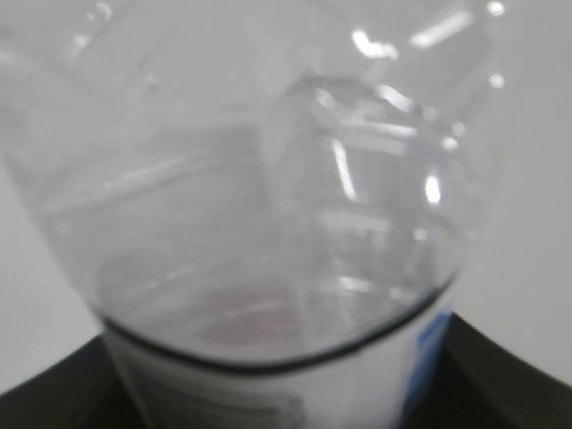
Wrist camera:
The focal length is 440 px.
From the viewpoint of this photo, pixel (x=71, y=392) is 68 mm away.
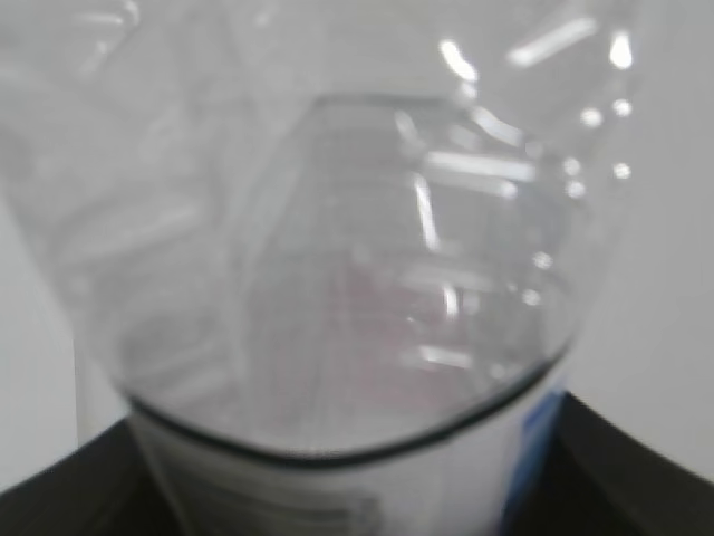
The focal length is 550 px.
From the viewpoint of this photo, pixel (x=9, y=286) is 275 mm away.
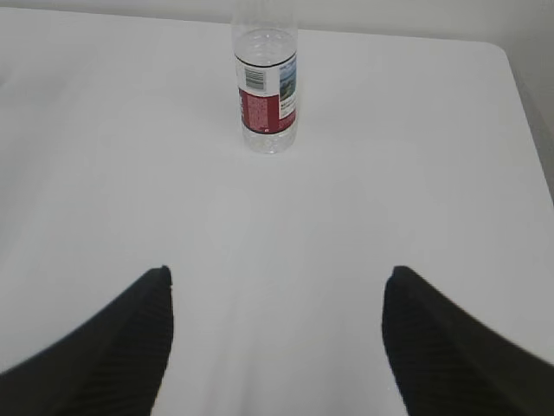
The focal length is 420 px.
From the viewpoint of this photo, pixel (x=300, y=179) is 443 mm away.
